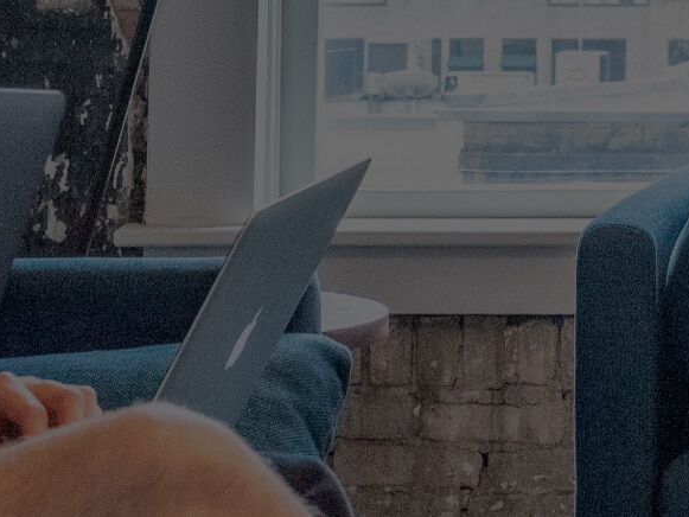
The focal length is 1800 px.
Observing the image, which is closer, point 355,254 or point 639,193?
point 639,193

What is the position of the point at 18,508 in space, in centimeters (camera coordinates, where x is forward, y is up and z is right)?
(77, -10, -12)

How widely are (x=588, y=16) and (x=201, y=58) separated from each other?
1.79ft

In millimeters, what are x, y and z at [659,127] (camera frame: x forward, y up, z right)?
(2619, 193, 455)

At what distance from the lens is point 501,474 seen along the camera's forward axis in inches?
102

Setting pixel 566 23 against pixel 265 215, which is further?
pixel 566 23

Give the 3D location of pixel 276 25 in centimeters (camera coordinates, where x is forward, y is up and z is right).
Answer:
(270, 34, -9)

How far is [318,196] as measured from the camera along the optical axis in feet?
3.55

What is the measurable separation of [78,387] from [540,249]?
4.36ft

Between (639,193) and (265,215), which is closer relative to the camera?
(265,215)

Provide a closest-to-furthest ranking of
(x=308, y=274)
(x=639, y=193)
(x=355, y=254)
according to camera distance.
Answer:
(x=308, y=274), (x=639, y=193), (x=355, y=254)

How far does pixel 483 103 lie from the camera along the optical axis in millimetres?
2675

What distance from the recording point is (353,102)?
2.73 m

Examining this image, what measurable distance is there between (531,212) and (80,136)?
0.63 meters

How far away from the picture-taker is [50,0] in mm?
2581

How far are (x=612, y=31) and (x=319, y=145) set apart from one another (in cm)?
46

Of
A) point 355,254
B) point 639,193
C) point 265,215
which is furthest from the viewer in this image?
point 355,254

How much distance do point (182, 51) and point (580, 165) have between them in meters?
0.58

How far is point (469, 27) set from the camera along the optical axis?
2661 millimetres

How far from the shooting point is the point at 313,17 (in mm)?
2703

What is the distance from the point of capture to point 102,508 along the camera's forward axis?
0.76m

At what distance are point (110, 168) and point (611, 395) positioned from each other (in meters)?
1.22

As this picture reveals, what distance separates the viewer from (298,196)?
1.03m
